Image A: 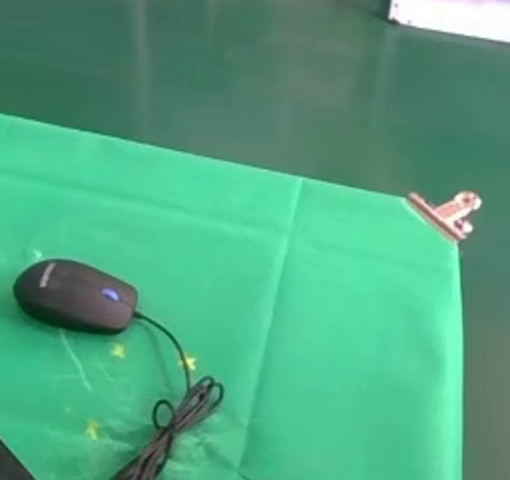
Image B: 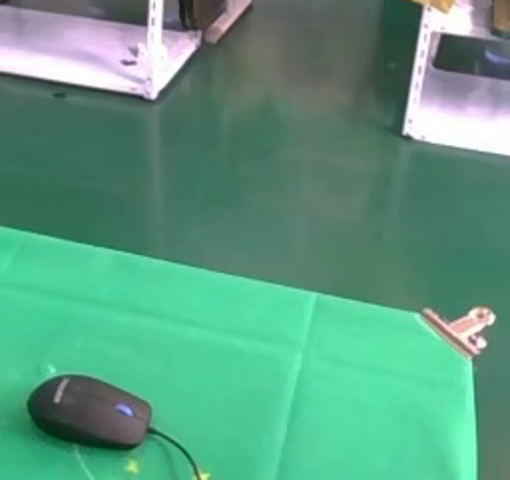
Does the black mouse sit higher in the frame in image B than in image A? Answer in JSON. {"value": "no"}
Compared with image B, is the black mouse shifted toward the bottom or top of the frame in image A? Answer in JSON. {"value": "top"}
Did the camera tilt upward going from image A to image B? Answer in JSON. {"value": "yes"}
